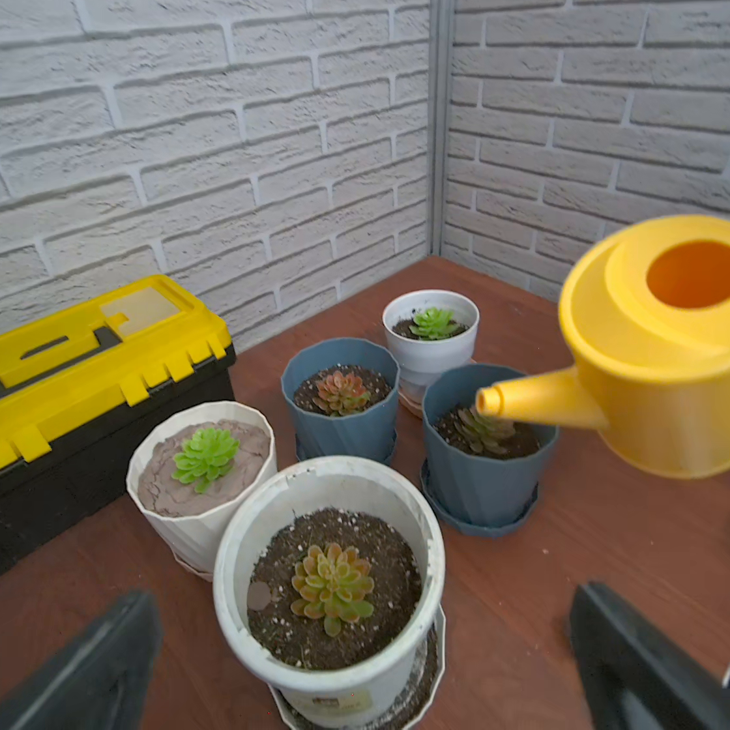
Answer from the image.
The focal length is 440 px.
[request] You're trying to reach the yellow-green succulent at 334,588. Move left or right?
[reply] Left.
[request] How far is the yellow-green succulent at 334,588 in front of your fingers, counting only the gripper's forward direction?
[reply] 15.3cm.
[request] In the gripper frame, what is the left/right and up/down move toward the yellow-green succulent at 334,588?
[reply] Left 2.5cm, down 20.3cm.
